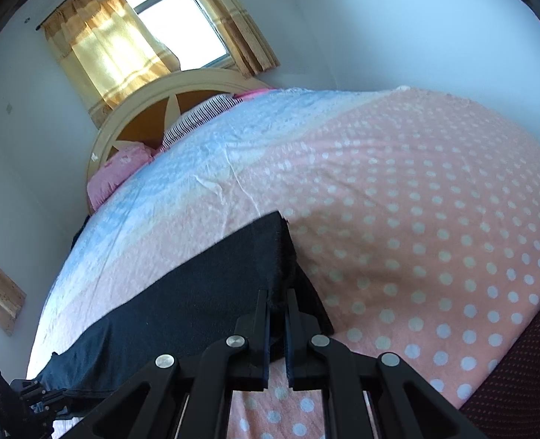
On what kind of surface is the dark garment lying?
It is lying on a bed with a patterned cover.
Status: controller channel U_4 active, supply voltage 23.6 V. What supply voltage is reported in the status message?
The reported supply voltage is 23.6 V.
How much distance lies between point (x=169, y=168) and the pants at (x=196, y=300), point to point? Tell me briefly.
Approximately 74.5 cm.
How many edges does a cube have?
A cube has twelve edges.
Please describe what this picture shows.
The picture shows a tilted view of a bedroom in which a black gripper is positioned at a dark garment spread on a patterned bed, with pillows, a headboard and a curtained window in the background.
